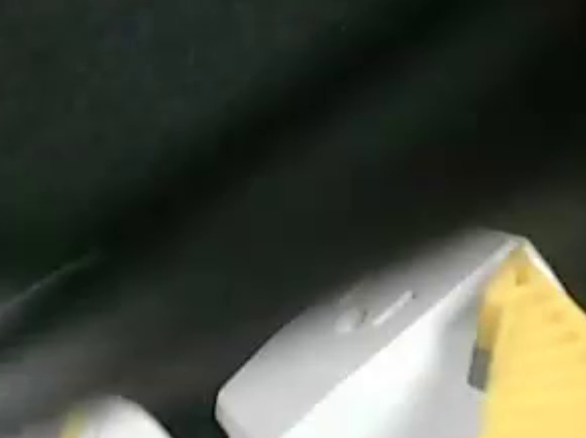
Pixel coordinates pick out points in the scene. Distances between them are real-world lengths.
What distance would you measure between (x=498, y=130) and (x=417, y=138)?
0.02m

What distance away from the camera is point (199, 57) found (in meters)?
0.14

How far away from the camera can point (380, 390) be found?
0.13m

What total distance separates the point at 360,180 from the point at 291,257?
0.02 meters

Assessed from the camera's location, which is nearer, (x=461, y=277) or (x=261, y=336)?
(x=461, y=277)

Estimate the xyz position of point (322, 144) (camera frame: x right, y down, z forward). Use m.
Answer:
(0.005, -0.012, 0.152)

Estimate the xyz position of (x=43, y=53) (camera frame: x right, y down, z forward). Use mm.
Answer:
(-37, -25, 132)

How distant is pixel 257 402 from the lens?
133mm

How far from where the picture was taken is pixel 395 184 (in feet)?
0.52

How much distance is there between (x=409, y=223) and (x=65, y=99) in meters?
0.06

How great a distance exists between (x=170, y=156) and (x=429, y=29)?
50 mm

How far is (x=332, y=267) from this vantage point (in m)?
0.15

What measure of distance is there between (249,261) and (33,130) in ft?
0.14

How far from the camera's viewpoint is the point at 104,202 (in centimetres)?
13.9

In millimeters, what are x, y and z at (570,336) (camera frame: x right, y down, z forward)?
(32, 14, 114)

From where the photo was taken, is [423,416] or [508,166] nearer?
[423,416]

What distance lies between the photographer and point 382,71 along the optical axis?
154 millimetres

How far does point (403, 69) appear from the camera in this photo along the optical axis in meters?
0.16

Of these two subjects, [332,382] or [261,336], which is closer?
[332,382]

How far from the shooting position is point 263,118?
0.15 meters
